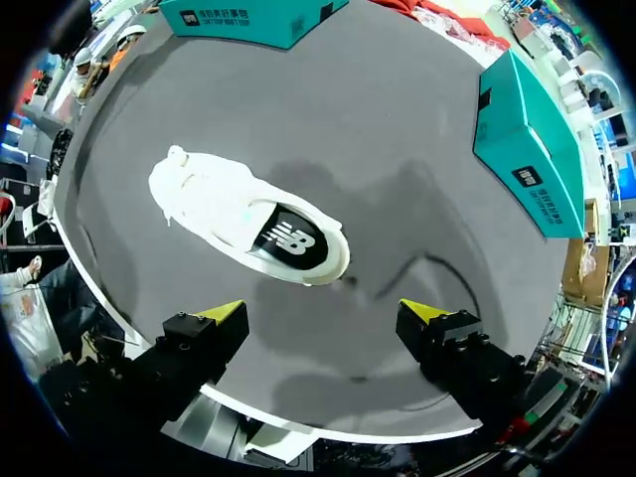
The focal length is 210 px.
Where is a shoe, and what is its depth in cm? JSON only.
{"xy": [259, 224], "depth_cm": 18.8}
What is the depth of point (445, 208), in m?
0.297
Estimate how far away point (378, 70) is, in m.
0.297
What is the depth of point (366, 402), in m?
0.283
